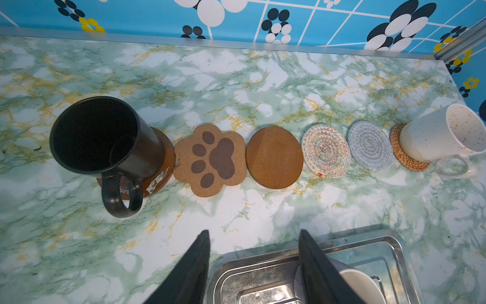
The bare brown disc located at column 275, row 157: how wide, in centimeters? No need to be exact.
11 centimeters

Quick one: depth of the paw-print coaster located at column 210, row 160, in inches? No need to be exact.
12 inches

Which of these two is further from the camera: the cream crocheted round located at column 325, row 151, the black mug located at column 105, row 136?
The cream crocheted round

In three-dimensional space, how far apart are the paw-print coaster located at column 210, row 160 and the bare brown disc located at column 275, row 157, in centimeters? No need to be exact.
12 centimeters

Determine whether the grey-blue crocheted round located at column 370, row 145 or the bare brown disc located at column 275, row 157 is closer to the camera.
The bare brown disc

